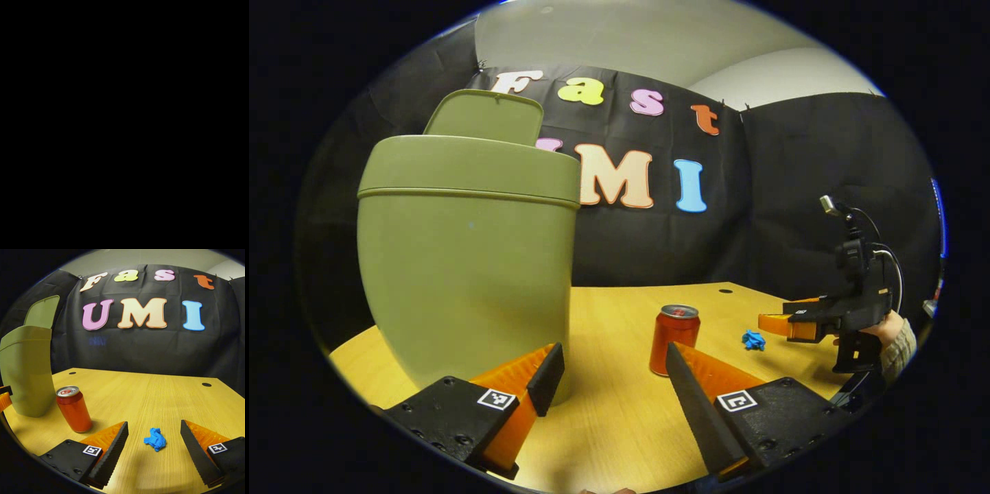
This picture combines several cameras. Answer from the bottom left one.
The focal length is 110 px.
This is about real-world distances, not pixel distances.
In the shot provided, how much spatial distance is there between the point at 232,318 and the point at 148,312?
27.84 inches

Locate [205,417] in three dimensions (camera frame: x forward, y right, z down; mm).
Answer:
(227, 228, 146)

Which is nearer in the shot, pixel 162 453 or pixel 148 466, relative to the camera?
pixel 148 466

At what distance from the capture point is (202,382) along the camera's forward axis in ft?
1.67

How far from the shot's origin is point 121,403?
0.35 meters

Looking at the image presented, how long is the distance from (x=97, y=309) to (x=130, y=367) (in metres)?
0.63

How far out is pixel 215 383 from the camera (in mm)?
486

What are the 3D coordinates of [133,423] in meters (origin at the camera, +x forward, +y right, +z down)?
(0.248, 0.020, 0.145)

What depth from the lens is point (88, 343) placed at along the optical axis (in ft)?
2.83

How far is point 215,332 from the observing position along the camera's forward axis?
1.831 feet

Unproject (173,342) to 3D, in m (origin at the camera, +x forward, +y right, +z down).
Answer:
(0.671, 0.325, -0.232)

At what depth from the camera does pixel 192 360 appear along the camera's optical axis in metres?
0.66

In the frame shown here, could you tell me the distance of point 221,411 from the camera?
0.753 ft

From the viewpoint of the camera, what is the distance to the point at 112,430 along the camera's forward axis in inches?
4.79

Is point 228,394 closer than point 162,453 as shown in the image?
No

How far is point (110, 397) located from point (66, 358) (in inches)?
31.50

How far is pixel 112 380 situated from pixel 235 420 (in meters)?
0.57

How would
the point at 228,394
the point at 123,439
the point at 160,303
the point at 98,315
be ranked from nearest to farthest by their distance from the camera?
the point at 123,439 → the point at 228,394 → the point at 160,303 → the point at 98,315

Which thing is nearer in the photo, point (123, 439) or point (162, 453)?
point (123, 439)

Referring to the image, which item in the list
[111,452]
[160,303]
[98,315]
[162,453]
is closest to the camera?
[111,452]

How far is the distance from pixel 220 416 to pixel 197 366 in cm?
54.0

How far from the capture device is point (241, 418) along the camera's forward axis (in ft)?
0.53

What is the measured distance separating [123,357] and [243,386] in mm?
975
